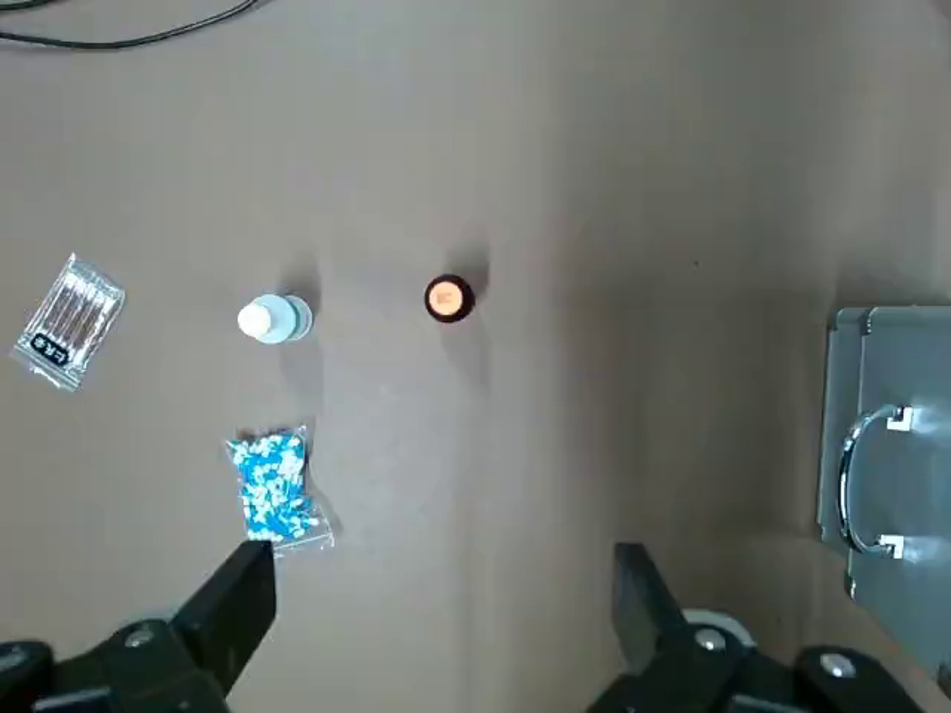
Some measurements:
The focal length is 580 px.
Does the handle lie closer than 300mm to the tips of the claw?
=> Nope.
